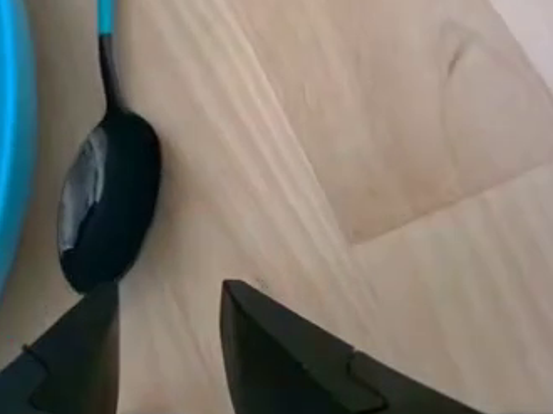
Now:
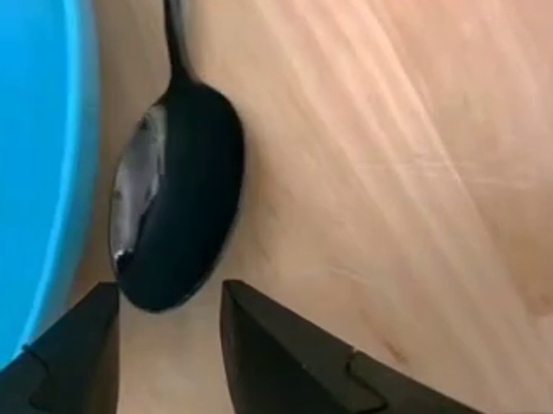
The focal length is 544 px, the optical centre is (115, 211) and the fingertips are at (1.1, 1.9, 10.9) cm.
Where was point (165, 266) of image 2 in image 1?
[99, 257]
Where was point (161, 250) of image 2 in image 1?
[97, 245]
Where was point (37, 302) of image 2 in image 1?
out of view
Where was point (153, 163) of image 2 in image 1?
[91, 177]
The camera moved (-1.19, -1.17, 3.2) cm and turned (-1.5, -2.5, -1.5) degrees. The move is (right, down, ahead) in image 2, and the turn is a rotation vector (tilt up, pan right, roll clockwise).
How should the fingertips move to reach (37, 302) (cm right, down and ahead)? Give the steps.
Match in image 1: out of view, so can't triangulate
Estimated depth: about 11.5 cm
Right of the camera = (x - centre x) * depth / focal length = (37 - 115) * 11.5 / 544 = -1.6 cm
Down from the camera = (y - centre y) * depth / focal length = (302 - 211) * 11.5 / 544 = 1.9 cm
Offset = (right, down, depth) - fingertips = (-1.6, 1.9, 11.5) - (1.1, 1.9, 10.9) = (-2.7, 0.0, 0.6) cm
If I closed now, would that point be between the fingertips? maybe
